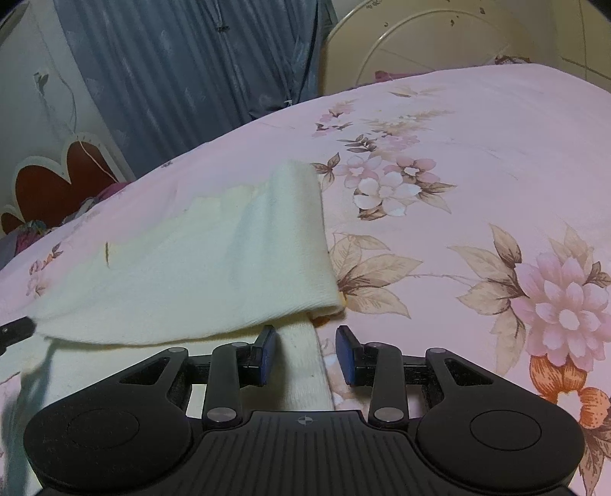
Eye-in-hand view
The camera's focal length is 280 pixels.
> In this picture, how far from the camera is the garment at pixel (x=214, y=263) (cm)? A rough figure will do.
Looks like 22 centimeters.
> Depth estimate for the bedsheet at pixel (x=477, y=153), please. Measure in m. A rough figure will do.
The bedsheet at pixel (x=477, y=153) sits about 0.23 meters away.
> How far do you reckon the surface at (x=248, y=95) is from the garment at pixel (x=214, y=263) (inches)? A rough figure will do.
They're about 54 inches apart.
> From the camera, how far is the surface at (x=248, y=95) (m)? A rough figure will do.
Depth: 1.25 meters.
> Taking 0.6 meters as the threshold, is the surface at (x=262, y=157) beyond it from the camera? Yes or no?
no
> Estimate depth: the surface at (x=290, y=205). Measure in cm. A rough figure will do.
About 23 centimeters.
